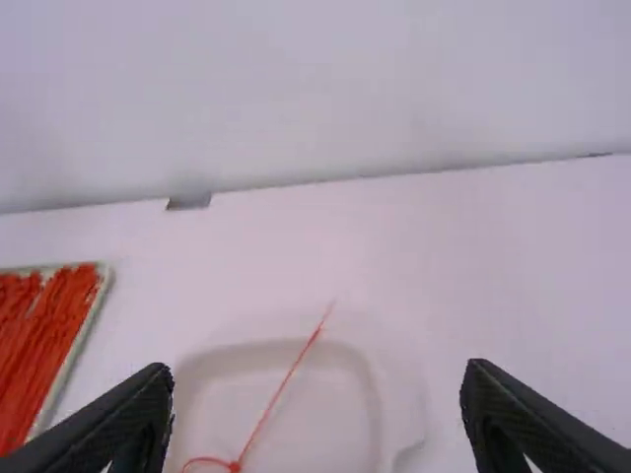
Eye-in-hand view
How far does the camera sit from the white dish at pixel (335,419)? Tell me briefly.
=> 323 millimeters, roughly.
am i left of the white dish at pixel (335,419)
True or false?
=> True
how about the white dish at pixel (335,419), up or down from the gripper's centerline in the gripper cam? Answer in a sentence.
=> It has to go down to point at the white dish at pixel (335,419).
